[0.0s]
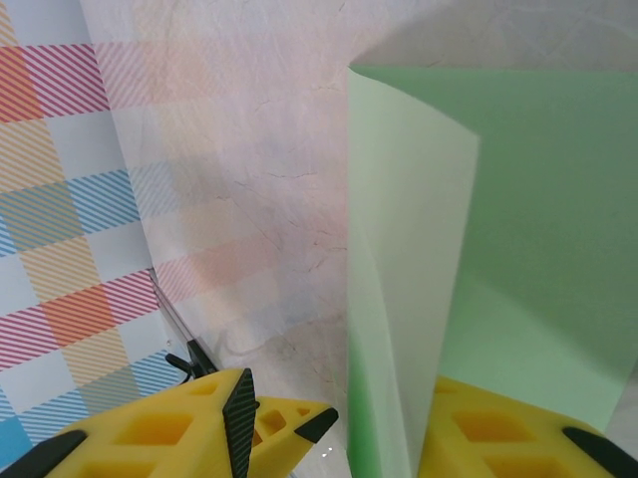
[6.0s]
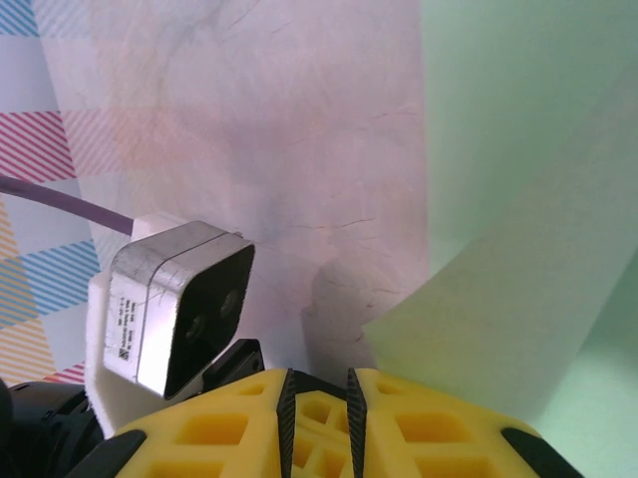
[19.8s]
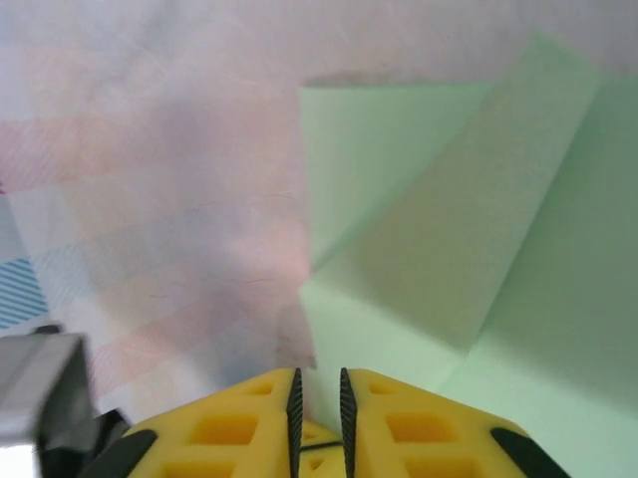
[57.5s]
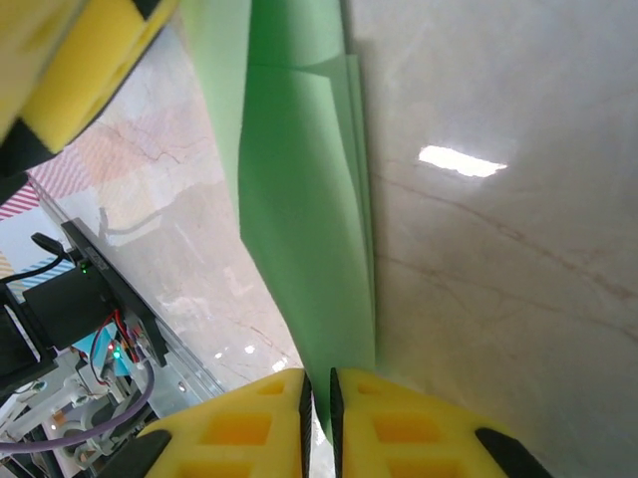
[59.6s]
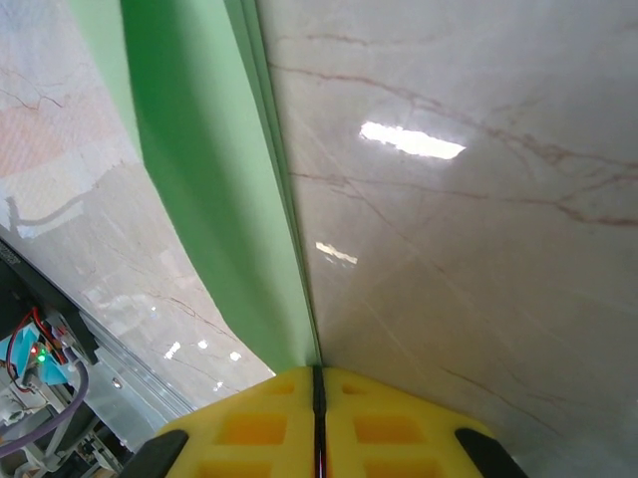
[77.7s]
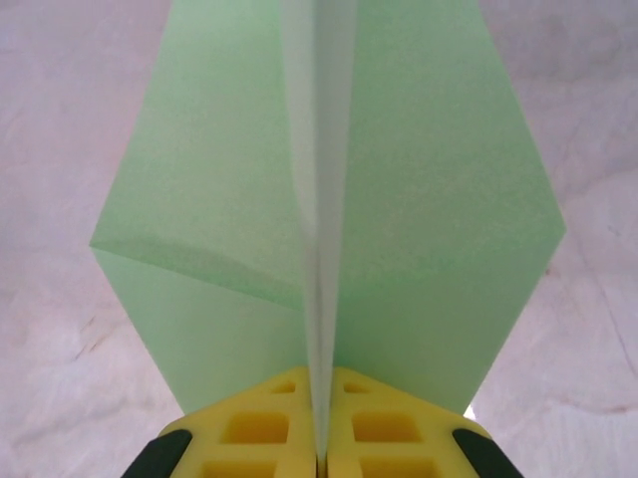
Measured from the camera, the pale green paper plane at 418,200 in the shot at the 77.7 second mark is 8.6 centimeters away.
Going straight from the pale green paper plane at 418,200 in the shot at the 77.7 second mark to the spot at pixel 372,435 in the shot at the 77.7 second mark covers 4.8 centimeters.
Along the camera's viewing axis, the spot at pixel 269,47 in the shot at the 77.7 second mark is 10.0 centimeters out.
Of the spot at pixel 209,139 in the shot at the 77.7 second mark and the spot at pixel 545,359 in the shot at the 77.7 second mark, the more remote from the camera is the spot at pixel 545,359 in the shot at the 77.7 second mark.
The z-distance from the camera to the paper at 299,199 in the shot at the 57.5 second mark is 7.1 centimeters.
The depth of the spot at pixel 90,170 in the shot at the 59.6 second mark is 11.7 centimeters.
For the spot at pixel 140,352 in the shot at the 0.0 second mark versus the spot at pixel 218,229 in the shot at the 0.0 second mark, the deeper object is the spot at pixel 140,352 in the shot at the 0.0 second mark.
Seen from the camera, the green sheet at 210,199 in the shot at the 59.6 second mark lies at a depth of 7.9 centimeters.
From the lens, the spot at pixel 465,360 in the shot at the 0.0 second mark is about 12.5 centimeters away.
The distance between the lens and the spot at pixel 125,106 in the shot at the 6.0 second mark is 28.8 centimeters.
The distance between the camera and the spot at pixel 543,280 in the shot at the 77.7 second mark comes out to 12.9 centimeters.
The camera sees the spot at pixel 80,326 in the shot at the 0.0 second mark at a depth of 63.7 centimeters.
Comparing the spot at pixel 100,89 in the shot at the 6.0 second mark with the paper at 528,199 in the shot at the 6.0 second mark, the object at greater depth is the spot at pixel 100,89 in the shot at the 6.0 second mark.
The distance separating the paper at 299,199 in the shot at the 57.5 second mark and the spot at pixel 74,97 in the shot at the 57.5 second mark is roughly 4.6 centimeters.
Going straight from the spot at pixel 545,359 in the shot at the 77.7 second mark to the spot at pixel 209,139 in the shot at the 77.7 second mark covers 12.9 centimeters.
